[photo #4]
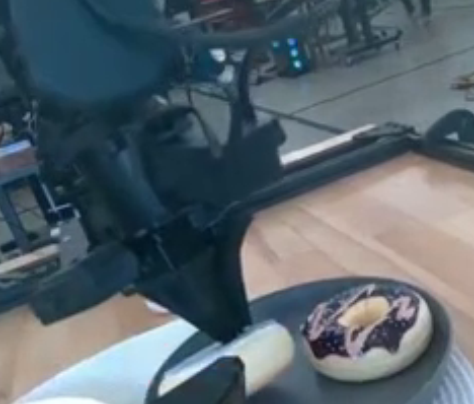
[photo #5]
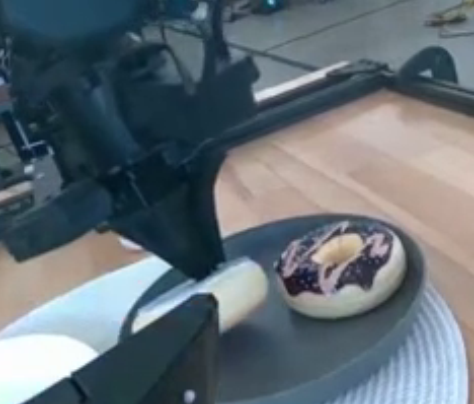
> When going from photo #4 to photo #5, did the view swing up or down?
down
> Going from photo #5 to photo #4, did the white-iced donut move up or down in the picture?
down
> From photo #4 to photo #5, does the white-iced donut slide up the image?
yes
